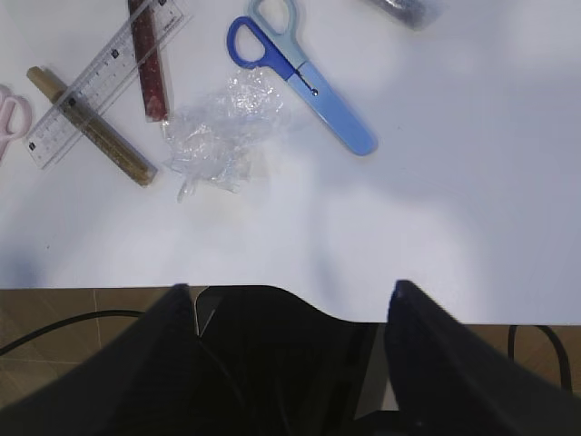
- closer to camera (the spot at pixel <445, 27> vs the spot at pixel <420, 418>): the spot at pixel <420, 418>
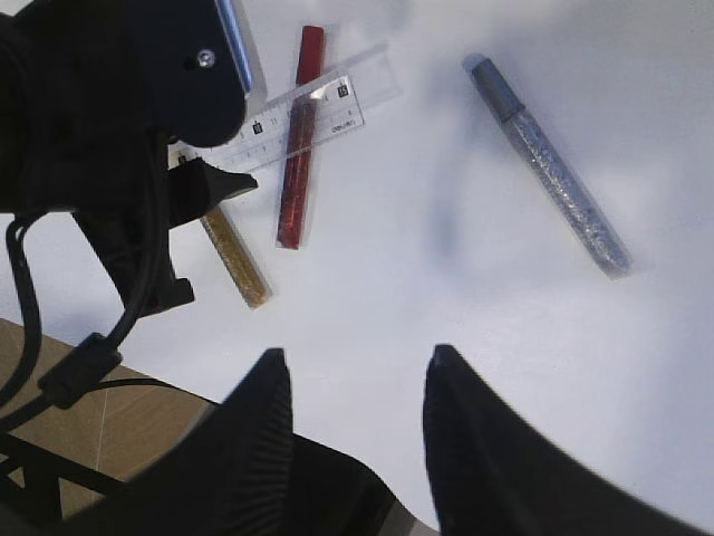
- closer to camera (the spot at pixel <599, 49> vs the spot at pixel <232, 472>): the spot at pixel <232, 472>
